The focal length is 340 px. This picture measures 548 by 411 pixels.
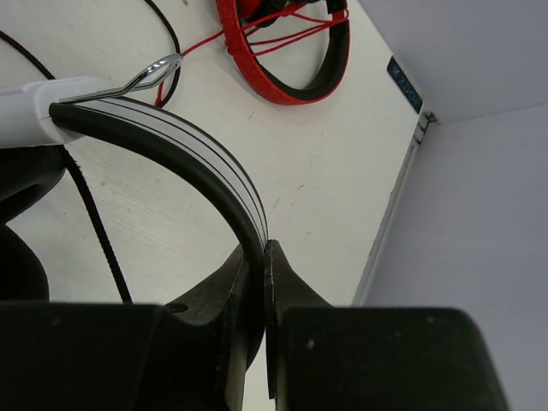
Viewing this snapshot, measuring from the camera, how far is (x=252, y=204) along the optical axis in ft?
0.390

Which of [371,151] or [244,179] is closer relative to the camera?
[244,179]

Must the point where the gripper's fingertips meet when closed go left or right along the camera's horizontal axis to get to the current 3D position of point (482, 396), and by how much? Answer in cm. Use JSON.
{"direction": "right", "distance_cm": 2.5}

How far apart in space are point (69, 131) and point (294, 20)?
0.384 meters

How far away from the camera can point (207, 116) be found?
34.6 centimetres

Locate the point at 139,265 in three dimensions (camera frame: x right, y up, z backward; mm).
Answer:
(-124, -50, -308)

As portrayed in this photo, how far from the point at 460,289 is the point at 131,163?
1.441 feet

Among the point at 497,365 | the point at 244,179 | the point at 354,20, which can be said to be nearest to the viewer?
the point at 244,179

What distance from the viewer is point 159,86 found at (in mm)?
315

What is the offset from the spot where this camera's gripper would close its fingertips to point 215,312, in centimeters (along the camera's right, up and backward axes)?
(-0.6, -0.5, 7.9)

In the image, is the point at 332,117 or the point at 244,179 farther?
the point at 332,117

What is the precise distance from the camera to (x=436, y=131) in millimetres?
626

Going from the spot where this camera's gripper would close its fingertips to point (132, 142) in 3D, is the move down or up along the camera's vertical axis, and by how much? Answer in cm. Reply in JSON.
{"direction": "up", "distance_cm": 3.5}

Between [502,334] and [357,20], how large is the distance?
0.457 m

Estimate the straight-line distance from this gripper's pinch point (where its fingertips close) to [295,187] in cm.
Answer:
27.3

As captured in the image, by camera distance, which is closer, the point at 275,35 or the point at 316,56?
the point at 275,35

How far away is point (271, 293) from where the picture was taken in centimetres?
8.7

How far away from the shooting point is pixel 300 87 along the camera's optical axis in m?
0.416

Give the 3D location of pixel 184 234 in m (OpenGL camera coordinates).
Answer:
(-0.089, -0.023, -0.333)

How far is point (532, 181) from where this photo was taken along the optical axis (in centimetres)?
46.1

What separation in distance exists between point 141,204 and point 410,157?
0.476 m

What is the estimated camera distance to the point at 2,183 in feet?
0.359

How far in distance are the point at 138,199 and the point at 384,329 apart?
0.306 m

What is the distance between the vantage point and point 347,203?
473 millimetres

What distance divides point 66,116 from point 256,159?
0.295 m

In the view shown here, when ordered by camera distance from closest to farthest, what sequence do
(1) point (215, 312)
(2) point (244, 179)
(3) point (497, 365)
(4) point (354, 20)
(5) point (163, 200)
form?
(1) point (215, 312), (2) point (244, 179), (5) point (163, 200), (3) point (497, 365), (4) point (354, 20)

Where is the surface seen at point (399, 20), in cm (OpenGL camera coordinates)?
(18.4, 27.9, -48.6)
